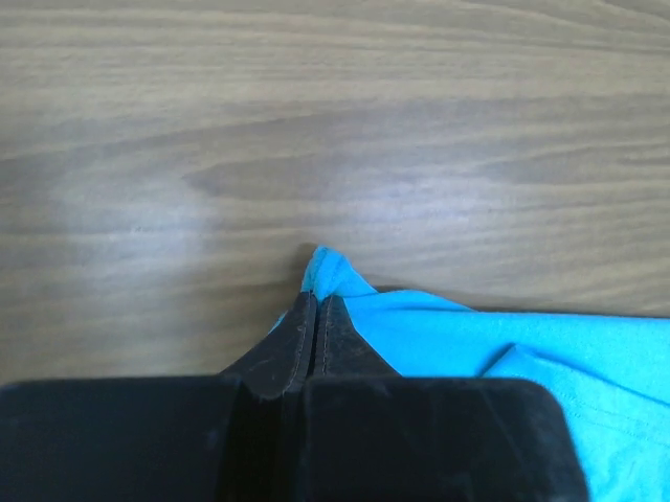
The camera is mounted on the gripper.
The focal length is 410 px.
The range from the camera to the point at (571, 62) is 0.172 m.
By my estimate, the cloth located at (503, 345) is 0.178 m from the camera.
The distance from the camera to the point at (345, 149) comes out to 0.156 m.
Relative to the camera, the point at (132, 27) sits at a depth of 0.134 m.
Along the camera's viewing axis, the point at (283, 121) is 0.149 m out.
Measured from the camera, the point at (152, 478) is 0.029 m away.
